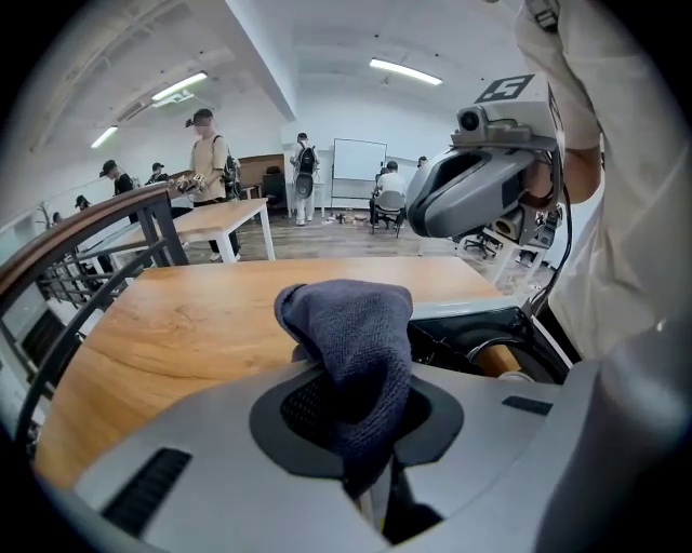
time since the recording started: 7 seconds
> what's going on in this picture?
a gripper is holding a piece of fabric over a wooden table in a bright room, with several people standing or sitting in the background.
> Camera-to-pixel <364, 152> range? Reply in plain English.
About 310.6 cm from the camera.
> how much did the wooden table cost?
can't tell from the photo
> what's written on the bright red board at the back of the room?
the board is white, not red
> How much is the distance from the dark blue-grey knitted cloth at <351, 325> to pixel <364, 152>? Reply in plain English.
I get 410.3 cm.
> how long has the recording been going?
it's been going for 7 seconds.
